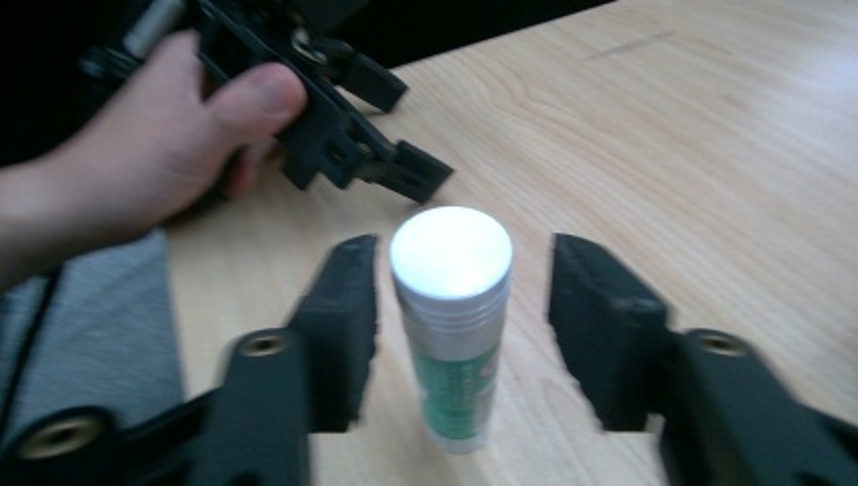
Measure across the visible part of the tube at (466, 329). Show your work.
Physical size ≈ 2.0 cm
Edges: (405, 329), (502, 329)
Size in pixels = 502 - 405 = 97 px
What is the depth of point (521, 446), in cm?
15.6
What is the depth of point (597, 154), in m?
0.259
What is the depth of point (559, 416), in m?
0.161
